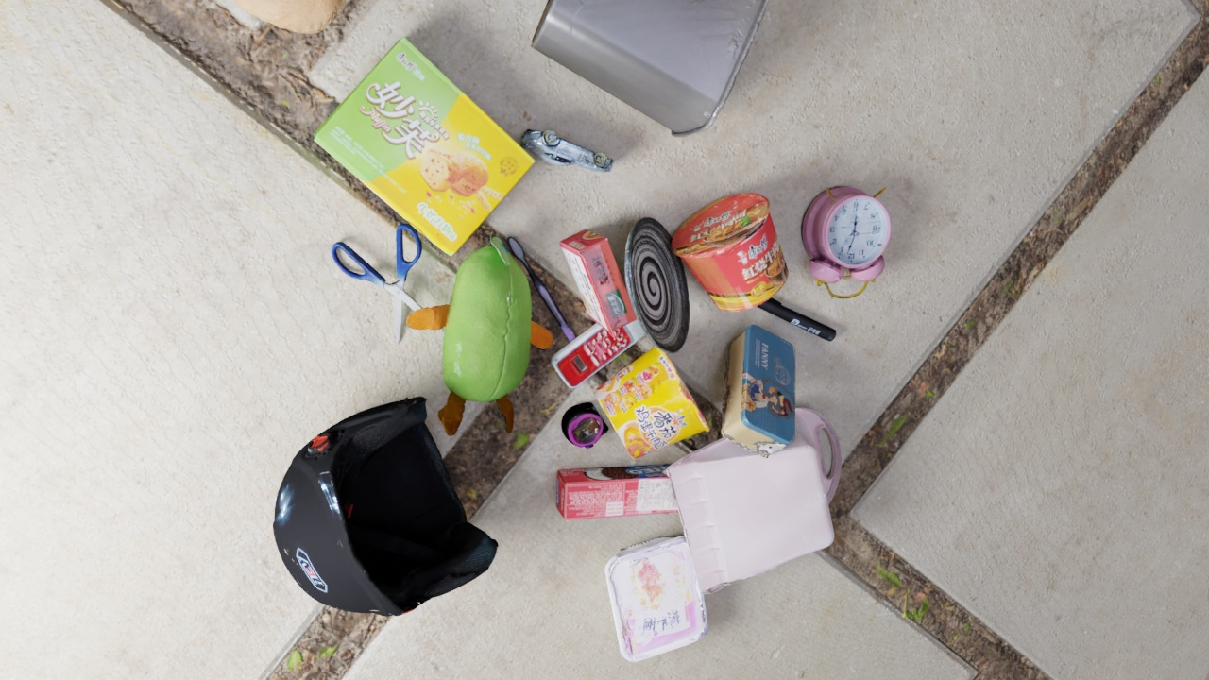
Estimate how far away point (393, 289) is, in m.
1.053
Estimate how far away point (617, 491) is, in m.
1.191
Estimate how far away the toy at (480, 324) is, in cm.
108.3
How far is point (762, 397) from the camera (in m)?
1.157
